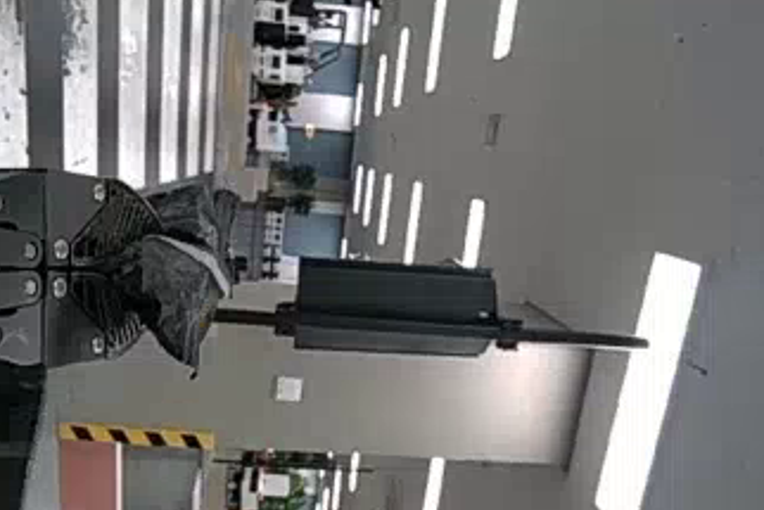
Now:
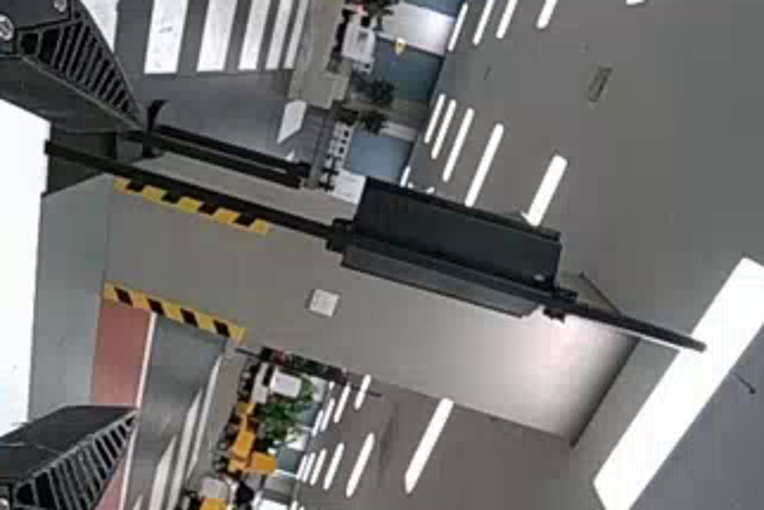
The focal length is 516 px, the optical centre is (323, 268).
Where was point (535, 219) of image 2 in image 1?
[470, 261]
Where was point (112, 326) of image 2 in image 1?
[75, 469]
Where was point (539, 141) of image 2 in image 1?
[456, 189]
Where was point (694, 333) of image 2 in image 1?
[636, 332]
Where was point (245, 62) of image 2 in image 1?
[165, 175]
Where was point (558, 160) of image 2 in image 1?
[477, 202]
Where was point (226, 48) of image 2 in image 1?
[144, 165]
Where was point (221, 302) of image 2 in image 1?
[186, 417]
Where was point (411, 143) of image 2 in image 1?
[342, 216]
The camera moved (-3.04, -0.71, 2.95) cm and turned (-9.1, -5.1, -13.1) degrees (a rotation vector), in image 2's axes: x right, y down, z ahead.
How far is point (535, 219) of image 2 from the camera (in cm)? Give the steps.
Same point in image 1: (470, 261)
Lens distortion: small
Without the rotation = (470, 261) rotated by (9.1, 5.1, 13.1) degrees = (530, 218)
Parallax in x = 530 - 535 = -5 px, too small to triangulate
Depth by eye ≈ 424.4 cm
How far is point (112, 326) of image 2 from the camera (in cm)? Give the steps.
Same point in image 1: (75, 469)
Lens distortion: small
Without the rotation = (75, 469) rotated by (9.1, 5.1, 13.1) degrees = (111, 323)
Parallax in y = 323 - 326 = -3 px, too small to triangulate
Depth by eye ≈ 312.7 cm
